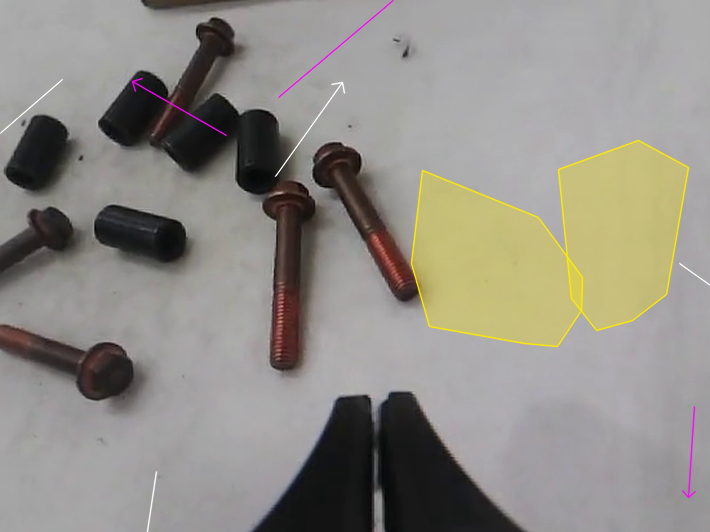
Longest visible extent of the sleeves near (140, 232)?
3.8 centimeters
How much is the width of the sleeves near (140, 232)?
1.7 centimeters
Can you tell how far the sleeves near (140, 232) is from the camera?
25.1 centimeters
